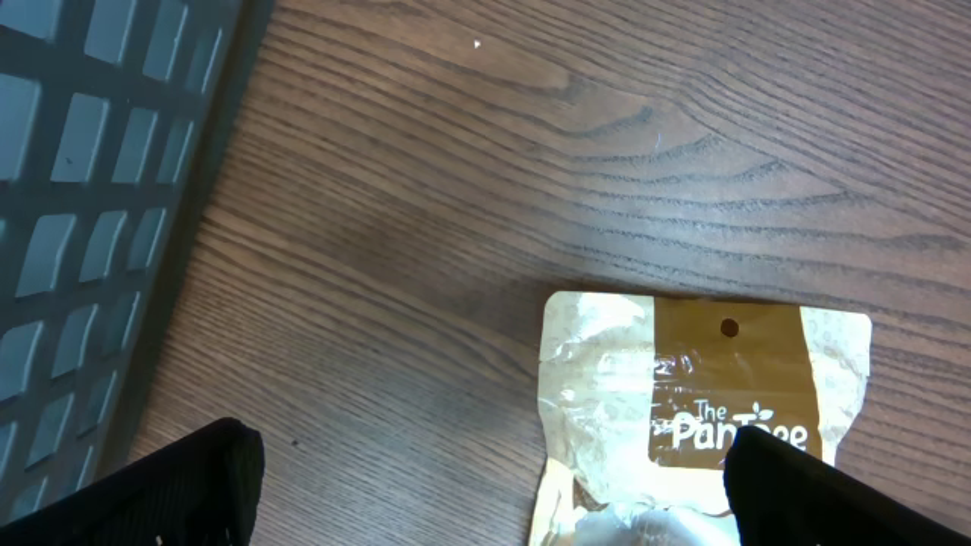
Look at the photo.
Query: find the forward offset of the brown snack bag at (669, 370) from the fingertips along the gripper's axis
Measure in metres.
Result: 0.082 metres ahead.
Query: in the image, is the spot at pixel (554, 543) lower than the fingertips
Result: Yes.
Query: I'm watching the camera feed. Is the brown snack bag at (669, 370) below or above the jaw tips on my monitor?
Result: In the 2D image, the brown snack bag at (669, 370) is above the jaw tips.
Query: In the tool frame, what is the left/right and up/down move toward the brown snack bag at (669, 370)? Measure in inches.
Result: It's 2.8 inches to the right and 1.7 inches down.
